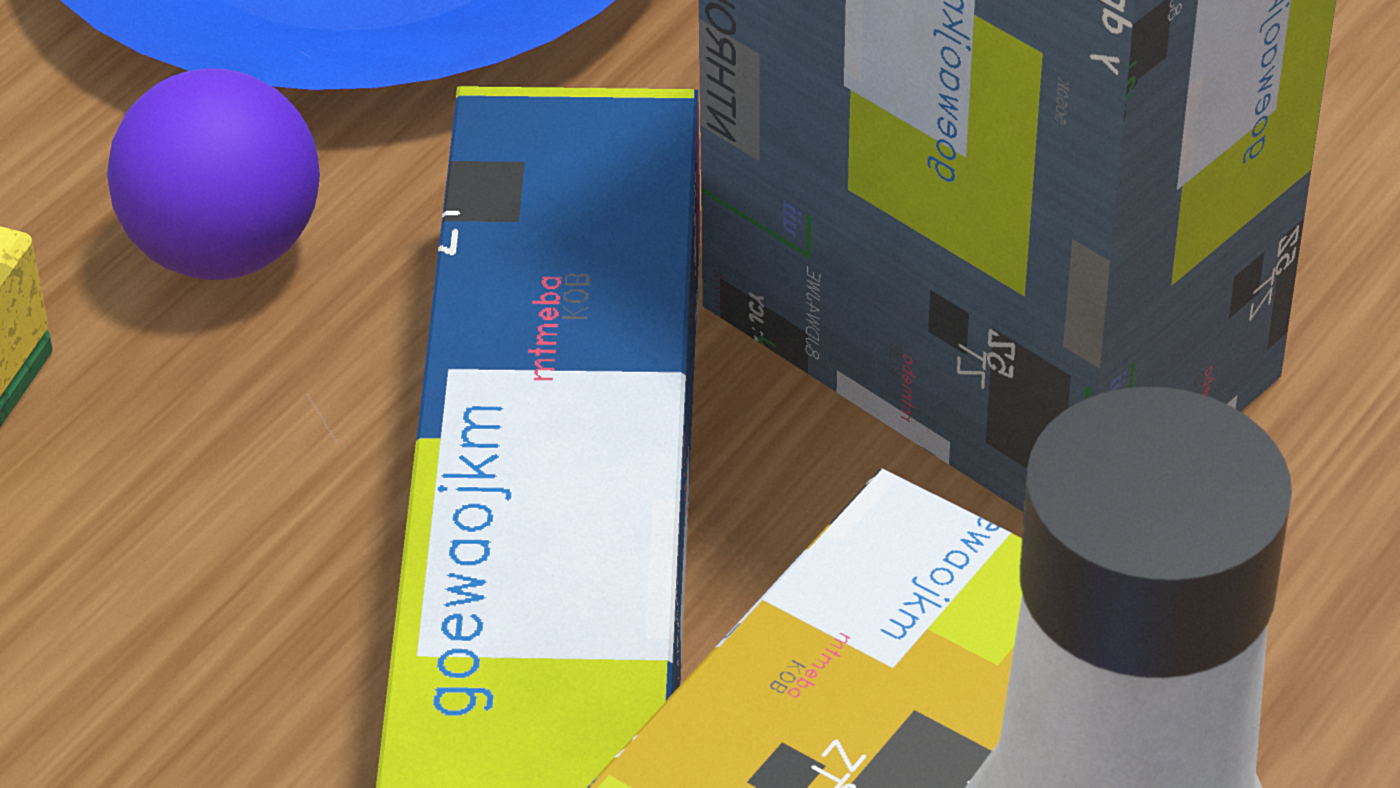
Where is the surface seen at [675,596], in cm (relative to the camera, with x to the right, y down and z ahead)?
(-0.4, 3.6, 66.0)

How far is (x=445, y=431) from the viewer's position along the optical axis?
688mm

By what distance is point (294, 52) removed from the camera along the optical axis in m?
0.809

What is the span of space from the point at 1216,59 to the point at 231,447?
0.218m

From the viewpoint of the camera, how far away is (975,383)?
713mm

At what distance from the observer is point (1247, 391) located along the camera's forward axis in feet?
2.434

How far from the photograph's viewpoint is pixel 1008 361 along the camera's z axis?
70.1 cm

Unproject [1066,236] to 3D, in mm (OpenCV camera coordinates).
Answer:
(67, -29, 668)

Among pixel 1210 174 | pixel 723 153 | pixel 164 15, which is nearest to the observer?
pixel 1210 174

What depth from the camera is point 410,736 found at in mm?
637

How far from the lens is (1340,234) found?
2.566 ft

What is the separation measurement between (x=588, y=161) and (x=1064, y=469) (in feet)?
1.093

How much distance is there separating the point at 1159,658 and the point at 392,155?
41.3 cm

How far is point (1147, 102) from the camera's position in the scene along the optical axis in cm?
64.2

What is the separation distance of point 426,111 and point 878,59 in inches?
6.45

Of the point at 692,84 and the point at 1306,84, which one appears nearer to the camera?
the point at 1306,84

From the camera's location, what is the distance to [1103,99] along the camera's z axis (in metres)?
0.639

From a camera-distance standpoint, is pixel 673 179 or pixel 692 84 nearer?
pixel 673 179

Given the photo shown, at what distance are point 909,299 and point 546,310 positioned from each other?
7.1 centimetres

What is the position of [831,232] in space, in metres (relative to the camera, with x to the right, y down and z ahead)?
(0.026, -0.032, 0.720)

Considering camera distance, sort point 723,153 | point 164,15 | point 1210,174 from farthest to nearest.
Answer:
point 164,15 → point 723,153 → point 1210,174

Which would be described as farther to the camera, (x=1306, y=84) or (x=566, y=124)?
(x=566, y=124)

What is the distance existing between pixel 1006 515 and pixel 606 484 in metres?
0.092
